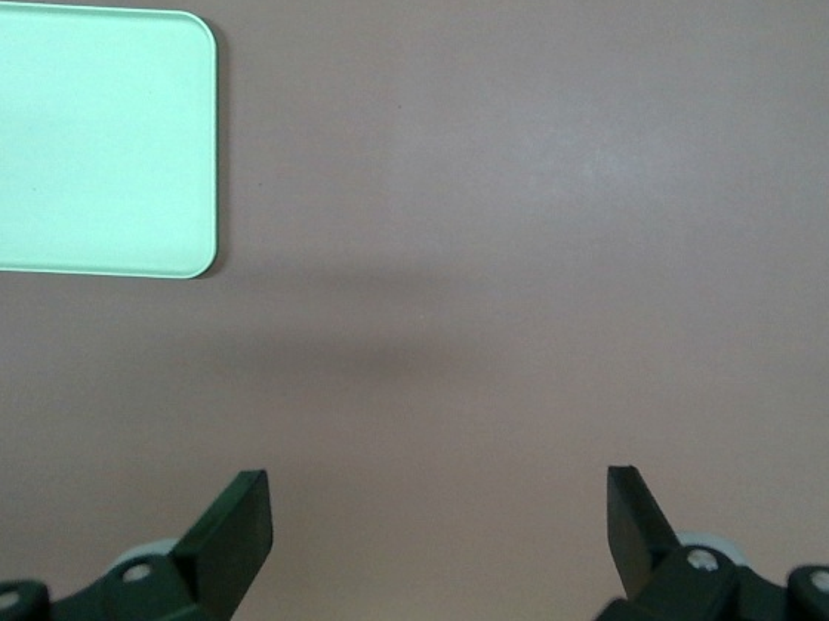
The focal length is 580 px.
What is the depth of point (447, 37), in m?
0.565
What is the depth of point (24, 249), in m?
0.585
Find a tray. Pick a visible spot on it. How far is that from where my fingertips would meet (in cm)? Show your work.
Where the fingertips would meet: at (439, 476), depth ≈ 16.4 cm
Tray: at (107, 87), depth ≈ 57.0 cm
Ahead = object depth − fingertip depth = 57.0 − 16.4 = 40.6 cm
Right of the fingertips ≈ -36.1 cm
Down from the fingertips ≈ -24.1 cm
Straight-line distance = √(ahead² + right² + down²) = √(40.6² + (-36.1)² + (-24.1)²) = 59.4 cm
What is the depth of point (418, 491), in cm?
61.6
